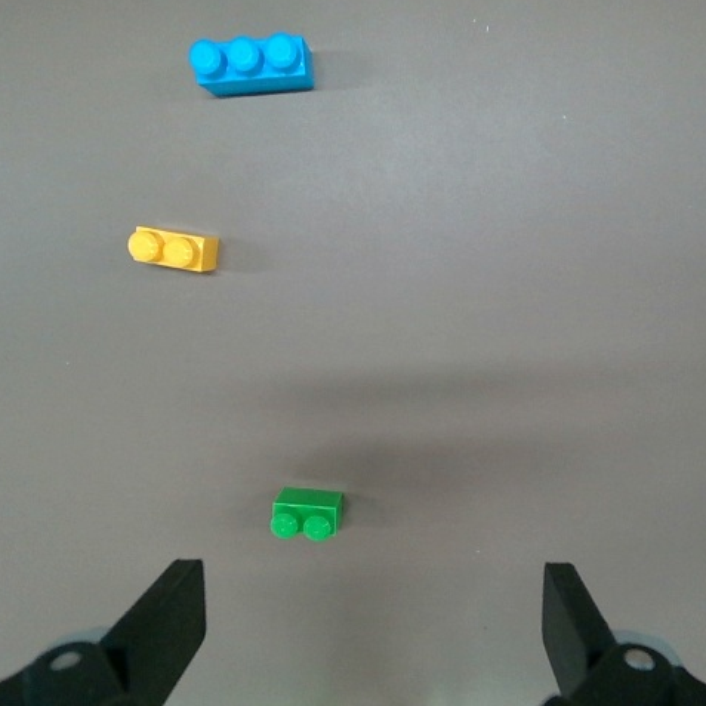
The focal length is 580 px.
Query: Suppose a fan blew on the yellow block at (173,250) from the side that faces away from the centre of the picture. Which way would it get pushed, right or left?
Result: Right.
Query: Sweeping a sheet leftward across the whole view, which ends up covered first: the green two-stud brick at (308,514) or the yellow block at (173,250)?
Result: The green two-stud brick.
